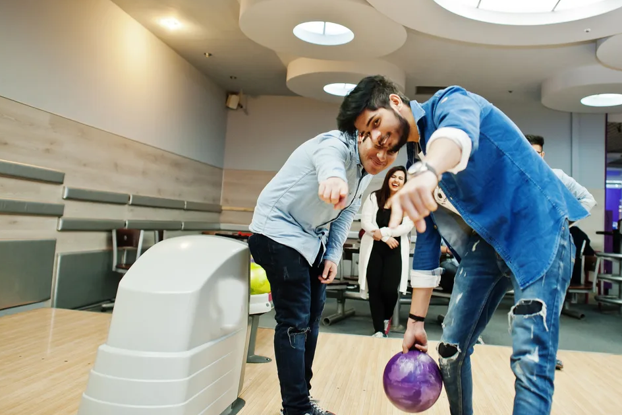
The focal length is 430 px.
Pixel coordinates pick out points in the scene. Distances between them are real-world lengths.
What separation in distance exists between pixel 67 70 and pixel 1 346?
2.76 metres

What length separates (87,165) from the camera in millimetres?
4603

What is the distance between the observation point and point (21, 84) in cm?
378

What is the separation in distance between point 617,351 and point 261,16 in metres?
4.59

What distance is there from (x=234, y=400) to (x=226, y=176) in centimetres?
667

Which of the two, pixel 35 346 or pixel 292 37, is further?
pixel 292 37

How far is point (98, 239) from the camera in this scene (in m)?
4.82

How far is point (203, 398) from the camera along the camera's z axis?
60.5 inches

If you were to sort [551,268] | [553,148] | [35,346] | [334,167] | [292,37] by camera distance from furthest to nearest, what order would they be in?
1. [553,148]
2. [292,37]
3. [35,346]
4. [334,167]
5. [551,268]

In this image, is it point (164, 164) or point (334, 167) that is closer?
point (334, 167)

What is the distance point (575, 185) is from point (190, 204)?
5.50 meters

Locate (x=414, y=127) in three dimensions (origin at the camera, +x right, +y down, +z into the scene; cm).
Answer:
(30, -24, 126)

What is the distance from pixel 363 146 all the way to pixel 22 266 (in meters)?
3.66

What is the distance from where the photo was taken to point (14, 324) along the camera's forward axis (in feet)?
10.7

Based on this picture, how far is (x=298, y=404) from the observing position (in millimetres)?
1625

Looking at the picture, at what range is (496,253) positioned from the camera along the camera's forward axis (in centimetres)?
130

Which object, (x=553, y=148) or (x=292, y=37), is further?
(x=553, y=148)

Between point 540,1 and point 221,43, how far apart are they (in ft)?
12.7

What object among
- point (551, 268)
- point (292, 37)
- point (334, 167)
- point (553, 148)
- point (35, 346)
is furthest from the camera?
point (553, 148)

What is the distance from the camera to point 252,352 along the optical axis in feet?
8.67

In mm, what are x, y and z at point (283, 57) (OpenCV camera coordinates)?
(-386, -2125, 6077)

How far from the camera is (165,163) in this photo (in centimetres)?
620

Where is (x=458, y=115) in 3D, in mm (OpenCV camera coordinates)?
(331, -206, 964)
